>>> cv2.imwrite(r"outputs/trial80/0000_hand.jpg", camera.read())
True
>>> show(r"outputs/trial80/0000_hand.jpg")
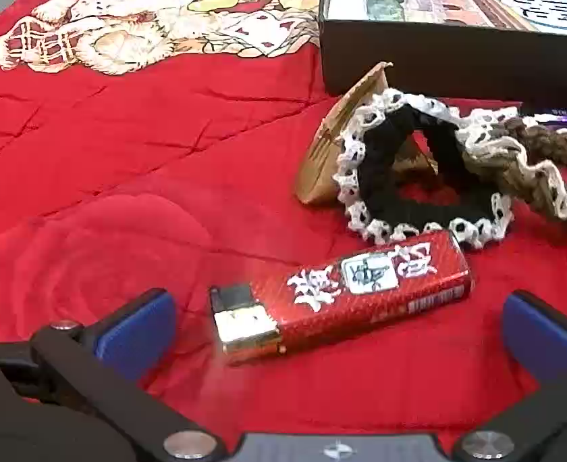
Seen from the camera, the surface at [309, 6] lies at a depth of 34.1 cm.
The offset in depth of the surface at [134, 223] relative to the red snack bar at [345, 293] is 4.3 cm.
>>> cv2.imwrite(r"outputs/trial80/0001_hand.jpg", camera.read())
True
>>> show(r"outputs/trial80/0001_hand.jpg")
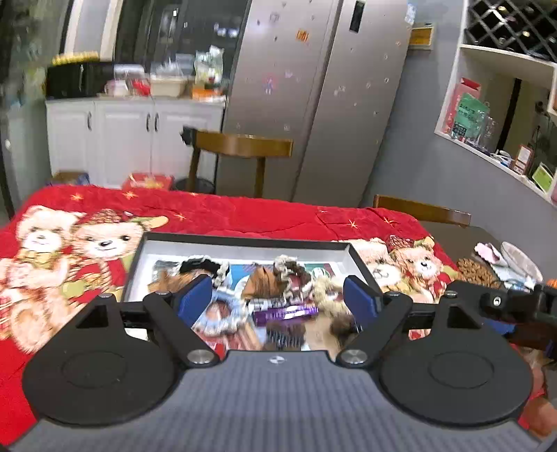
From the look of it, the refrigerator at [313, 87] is 122.0 cm from the camera.
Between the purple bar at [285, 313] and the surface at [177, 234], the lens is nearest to the purple bar at [285, 313].
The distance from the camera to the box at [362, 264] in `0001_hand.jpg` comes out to 38.0 cm.
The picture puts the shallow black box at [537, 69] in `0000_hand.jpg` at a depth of 22.4 cm.
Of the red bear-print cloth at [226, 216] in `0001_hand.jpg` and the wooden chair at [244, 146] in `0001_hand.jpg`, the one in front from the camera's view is the red bear-print cloth.
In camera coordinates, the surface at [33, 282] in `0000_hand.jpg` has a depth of 17.4 cm.
